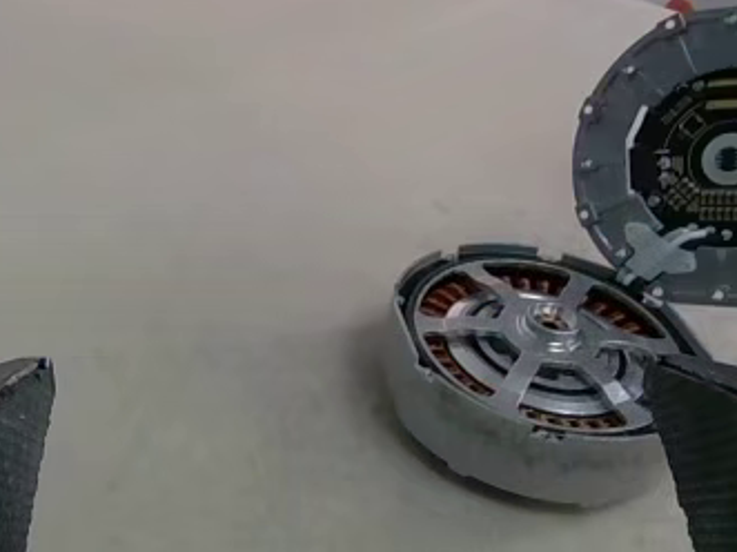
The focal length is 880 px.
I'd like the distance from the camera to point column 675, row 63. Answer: 23.4cm
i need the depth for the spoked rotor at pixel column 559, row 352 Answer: 25.2cm
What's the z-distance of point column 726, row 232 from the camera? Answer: 25.0cm
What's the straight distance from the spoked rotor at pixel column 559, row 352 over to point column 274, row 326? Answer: 9.2cm
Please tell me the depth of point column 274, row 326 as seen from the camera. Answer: 28.9cm
